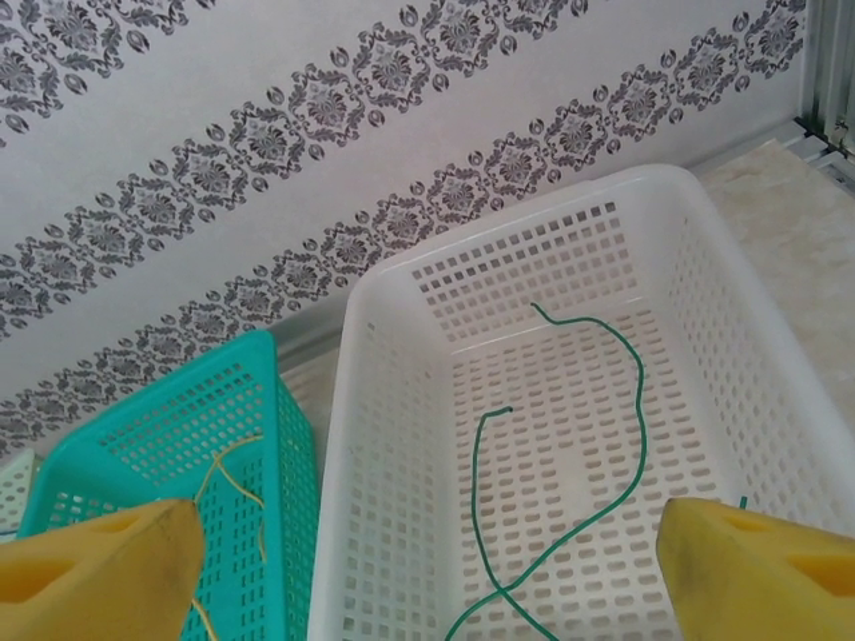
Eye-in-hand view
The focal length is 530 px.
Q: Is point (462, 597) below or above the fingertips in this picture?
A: Below.
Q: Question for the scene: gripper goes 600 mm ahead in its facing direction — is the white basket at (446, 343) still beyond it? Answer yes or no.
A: No.
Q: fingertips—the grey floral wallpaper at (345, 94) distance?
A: 400 mm.
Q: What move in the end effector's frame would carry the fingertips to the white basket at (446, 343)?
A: Right by 17 mm, down by 141 mm, forward by 337 mm.
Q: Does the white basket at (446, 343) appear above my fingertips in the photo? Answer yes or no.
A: Yes.
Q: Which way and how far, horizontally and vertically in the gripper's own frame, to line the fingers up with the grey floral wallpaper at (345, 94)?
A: Left by 65 mm, up by 58 mm.
